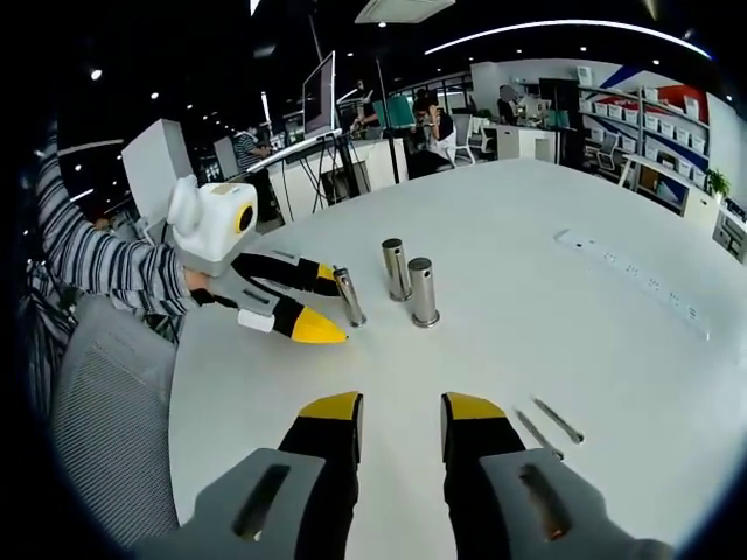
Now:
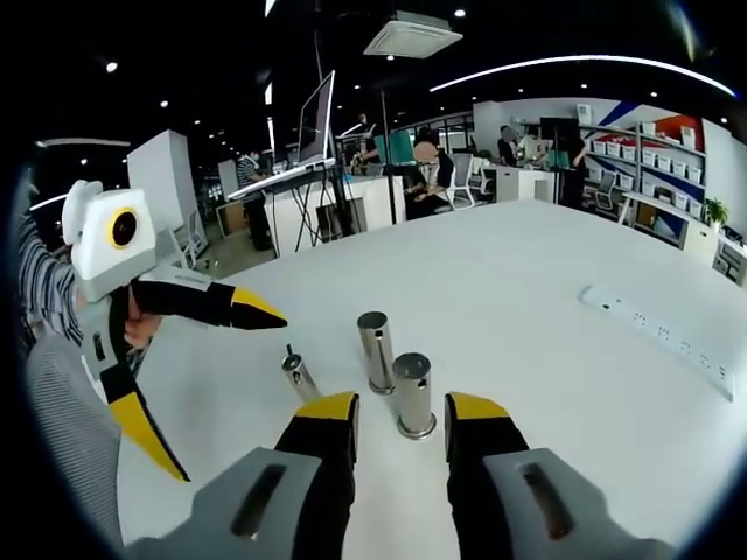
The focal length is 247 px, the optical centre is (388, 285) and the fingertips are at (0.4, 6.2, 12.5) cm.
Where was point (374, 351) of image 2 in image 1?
[393, 269]
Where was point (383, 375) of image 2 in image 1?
[400, 287]
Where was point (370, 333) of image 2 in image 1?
[391, 251]
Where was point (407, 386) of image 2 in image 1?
[417, 279]
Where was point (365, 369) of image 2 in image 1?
[387, 286]
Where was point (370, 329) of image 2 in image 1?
[391, 248]
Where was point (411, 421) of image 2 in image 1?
[421, 314]
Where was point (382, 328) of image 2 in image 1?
[399, 247]
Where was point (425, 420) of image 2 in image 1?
[431, 312]
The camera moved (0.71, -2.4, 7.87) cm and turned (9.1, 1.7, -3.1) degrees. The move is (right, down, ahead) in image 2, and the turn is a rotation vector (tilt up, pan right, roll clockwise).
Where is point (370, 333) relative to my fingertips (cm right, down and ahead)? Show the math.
Match in image 1: (391, 251)
Lens distortion: small
With the camera's turn undone = (391, 251) rotated by (-9.1, -1.7, 3.1) degrees = (384, 290)
Shift in y = 290 - 333 = -43 px
Pixels from centre = 290 - 285 = 5 px
Depth = (focal length * move down - pixels from centre * move ahead) / shift = (247 * (-2.4) - 5 * 7.87) / (-43) = (-592.8 - 39.35) / (-43) = -632.15 / (-43) = 14.7 cm
Right of the camera = (x - centre x) * depth / focal length = (370 - 388) * 14.7 / 247 = -1.1 cm
Down from the camera = (y - centre y) * depth / focal length = (333 - 285) * 14.7 / 247 = 2.9 cm
Offset = (right, down, depth) - fingertips = (-1.1, 2.9, 14.7) - (0.4, 6.2, 12.5) = (-1.5, -3.3, 2.2) cm
If I closed now, would that point be between the fingertips? no
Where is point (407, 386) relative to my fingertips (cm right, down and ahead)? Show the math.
Match in image 1: (417, 279)
Lens distortion: too large to triangulate
Depth: about 11.5 cm
Right of the camera: about 0.9 cm
Down from the camera: about 5.0 cm
Offset = (right, down, depth) - fingertips = (0.9, 5.0, 11.5) - (0.4, 6.2, 12.5) = (0.5, -1.2, -1.0) cm
If I closed now, would that point be between the fingertips? maybe
